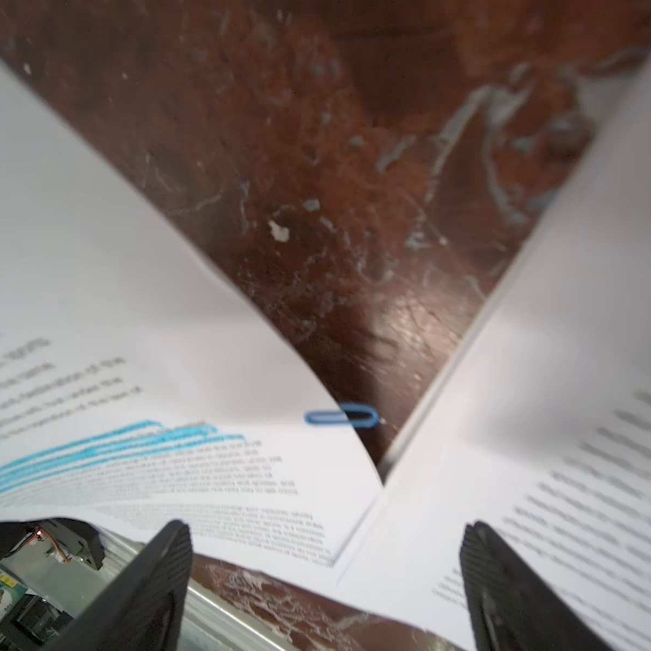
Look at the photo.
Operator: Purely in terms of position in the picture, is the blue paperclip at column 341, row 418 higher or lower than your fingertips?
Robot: higher
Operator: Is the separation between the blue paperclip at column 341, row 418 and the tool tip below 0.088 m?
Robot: yep
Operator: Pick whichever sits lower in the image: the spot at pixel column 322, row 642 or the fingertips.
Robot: the spot at pixel column 322, row 642
